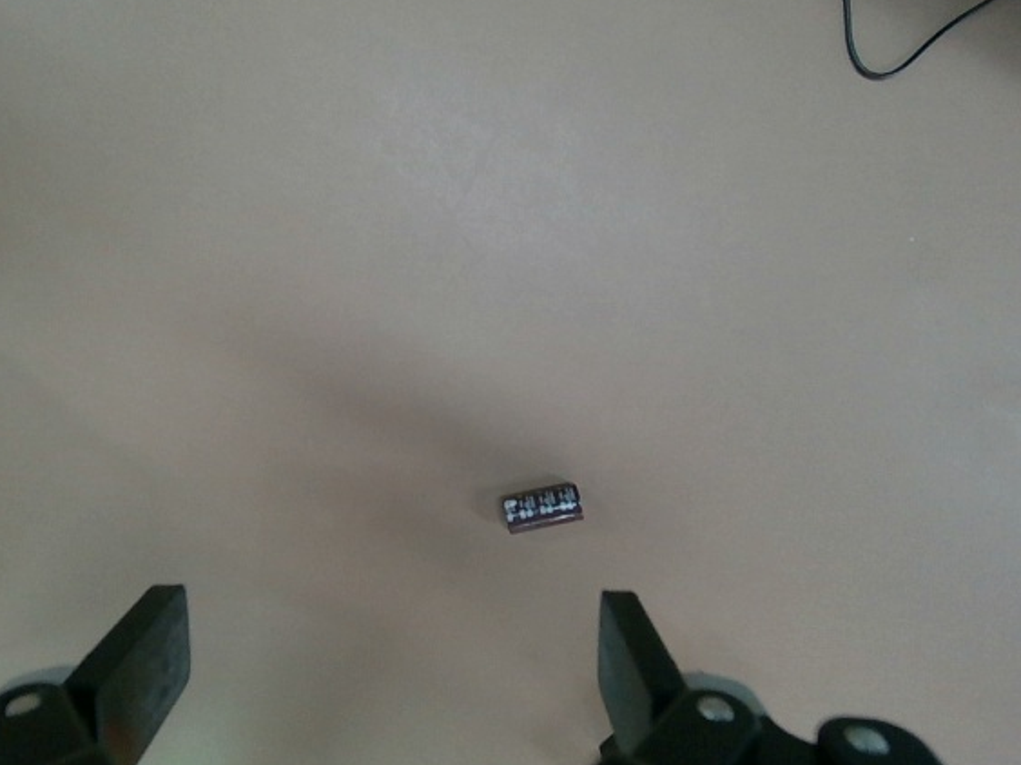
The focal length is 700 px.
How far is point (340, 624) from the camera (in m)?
0.608
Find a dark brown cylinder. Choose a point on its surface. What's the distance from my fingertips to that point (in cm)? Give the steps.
Where the fingertips would meet: at (400, 608), depth ~ 16.4 cm
Dark brown cylinder: at (543, 506), depth ~ 56.8 cm
Forward = object depth - fingertip depth = 56.8 - 16.4 = 40.4 cm
Right of the fingertips ~ 8.9 cm
Down from the fingertips ~ 6.5 cm
Straight-line distance = sqrt(forward**2 + right**2 + down**2) = sqrt(40.4**2 + 8.9**2 + 6.5**2) = 41.9 cm
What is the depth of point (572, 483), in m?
0.585
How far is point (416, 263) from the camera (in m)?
0.566
